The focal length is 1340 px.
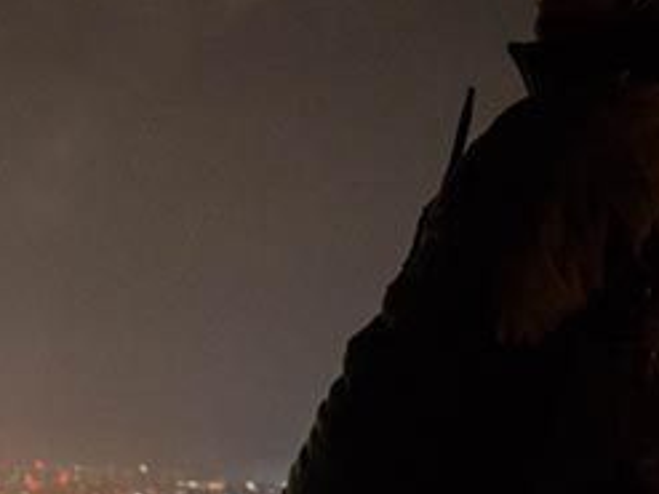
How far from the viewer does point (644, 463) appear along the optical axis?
2.57 m

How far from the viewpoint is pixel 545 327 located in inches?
103

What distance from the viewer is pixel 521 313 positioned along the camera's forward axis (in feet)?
8.49

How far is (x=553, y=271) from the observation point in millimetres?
2604

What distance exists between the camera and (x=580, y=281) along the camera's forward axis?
2.66m
